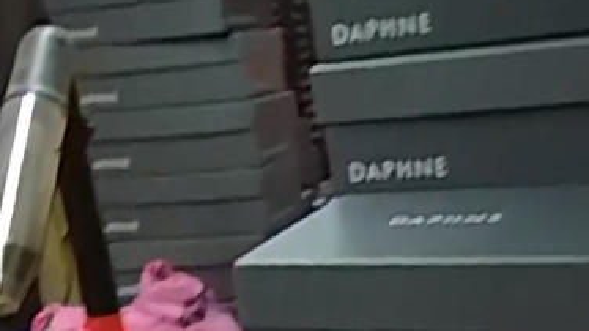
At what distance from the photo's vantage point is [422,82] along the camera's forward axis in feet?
2.18

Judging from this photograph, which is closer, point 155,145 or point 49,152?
point 49,152

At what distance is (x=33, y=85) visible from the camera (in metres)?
0.85

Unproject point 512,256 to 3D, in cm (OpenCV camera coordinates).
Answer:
(11.1, 4.6, 49.7)

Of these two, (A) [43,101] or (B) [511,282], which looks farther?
(A) [43,101]

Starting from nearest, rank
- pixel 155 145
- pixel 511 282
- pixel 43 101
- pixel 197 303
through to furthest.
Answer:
pixel 511 282 < pixel 43 101 < pixel 197 303 < pixel 155 145

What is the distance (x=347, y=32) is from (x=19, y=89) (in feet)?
1.06

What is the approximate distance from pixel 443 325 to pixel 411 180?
17.9cm

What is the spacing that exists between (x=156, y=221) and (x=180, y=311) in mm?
165

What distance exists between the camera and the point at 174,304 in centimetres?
128.7

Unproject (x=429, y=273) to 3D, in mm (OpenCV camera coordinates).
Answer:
(70, 56, 513)

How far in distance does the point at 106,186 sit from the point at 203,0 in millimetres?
347

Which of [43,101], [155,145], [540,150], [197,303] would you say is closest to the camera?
[540,150]

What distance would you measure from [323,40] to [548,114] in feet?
0.51

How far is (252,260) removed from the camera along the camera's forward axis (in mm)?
567

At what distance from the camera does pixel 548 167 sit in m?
0.63

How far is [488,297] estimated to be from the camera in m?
0.50

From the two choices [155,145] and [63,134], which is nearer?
[63,134]

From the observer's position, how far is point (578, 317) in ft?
1.58

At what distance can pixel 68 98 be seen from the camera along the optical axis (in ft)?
2.85

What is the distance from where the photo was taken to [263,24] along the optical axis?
4.444 ft

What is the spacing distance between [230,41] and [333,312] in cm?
83.2

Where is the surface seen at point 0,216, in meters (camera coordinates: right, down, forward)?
(-0.227, 0.040, 0.794)
